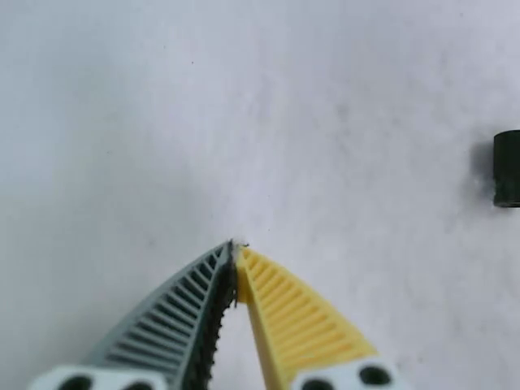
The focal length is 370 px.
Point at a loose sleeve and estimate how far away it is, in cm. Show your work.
Location: (505, 170)
Opposite edges: (506, 132), (506, 207)
Size in pixels = 207 - 132 = 75 px
Real size ≈ 3.4 cm
Distance from the camera = focal length × real size / size in pixels = 370 × 3.4 / 75 = 16.8 cm
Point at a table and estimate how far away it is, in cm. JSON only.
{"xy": [163, 122], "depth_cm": 19.8}
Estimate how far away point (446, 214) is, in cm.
17.6
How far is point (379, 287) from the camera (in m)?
0.174
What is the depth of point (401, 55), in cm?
19.0
